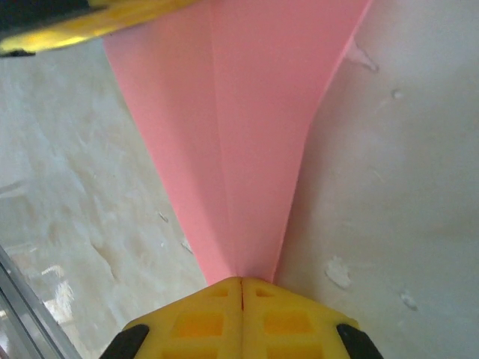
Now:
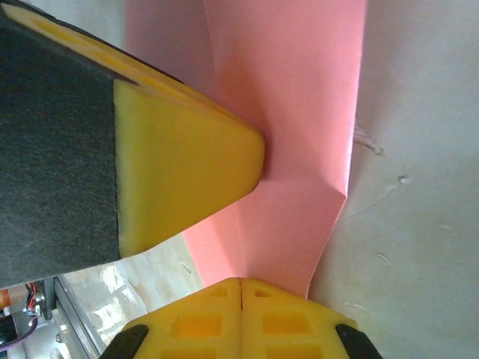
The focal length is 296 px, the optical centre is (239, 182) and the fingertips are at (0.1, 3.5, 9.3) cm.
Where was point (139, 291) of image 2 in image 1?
[104, 252]
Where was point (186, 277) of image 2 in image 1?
[163, 227]
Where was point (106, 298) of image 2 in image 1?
[62, 270]
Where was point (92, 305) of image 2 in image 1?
[43, 281]
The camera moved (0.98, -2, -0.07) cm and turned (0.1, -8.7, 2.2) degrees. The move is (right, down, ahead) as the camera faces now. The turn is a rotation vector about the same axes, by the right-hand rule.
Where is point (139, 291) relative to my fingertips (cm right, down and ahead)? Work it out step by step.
In image 1: (104, 252)
Lens distortion: small
Without the rotation = (104, 252) rotated by (-0.1, 8.7, -2.2) degrees = (158, 253)
Shift in y = 253 - 291 = -38 px
Pixels from centre = 253 - 182 = 71 px
Depth = (focal length * move down - pixels from centre * move ahead) / shift = (296 * (-2) - 71 * (-0.07)) / (-38) = (-592 - (-4.97)) / (-38) = -587.03 / (-38) = 15.4 cm
Right of the camera = (x - centre x) * depth / focal length = (139 - 239) * 15.4 / 296 = -5.2 cm
Down from the camera = (y - centre y) * depth / focal length = (291 - 182) * 15.4 / 296 = 5.7 cm
From the fingertips = (right, down, depth) - fingertips = (-5.2, 5.7, 15.4) - (0.1, 3.5, 9.3) = (-5.3, 2.2, 6.1) cm
Would closing now pinch that exact spot? no
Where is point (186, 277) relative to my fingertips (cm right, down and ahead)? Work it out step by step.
In image 1: (163, 227)
Lens distortion: small
Without the rotation = (163, 227) rotated by (-0.1, 8.7, -2.2) degrees = (211, 228)
Shift in y = 228 - 277 = -49 px
Pixels from centre = 228 - 182 = 46 px
Depth = (focal length * move down - pixels from centre * move ahead) / shift = (296 * (-2) - 46 * (-0.07)) / (-49) = (-592 - (-3.22)) / (-49) = -588.78 / (-49) = 12.0 cm
Right of the camera = (x - centre x) * depth / focal length = (186 - 239) * 12.0 / 296 = -2.1 cm
Down from the camera = (y - centre y) * depth / focal length = (277 - 182) * 12.0 / 296 = 3.9 cm
From the fingertips = (right, down, depth) - fingertips = (-2.1, 3.9, 12.0) - (0.1, 3.5, 9.3) = (-2.2, 0.4, 2.7) cm
Would closing now pinch that exact spot? no
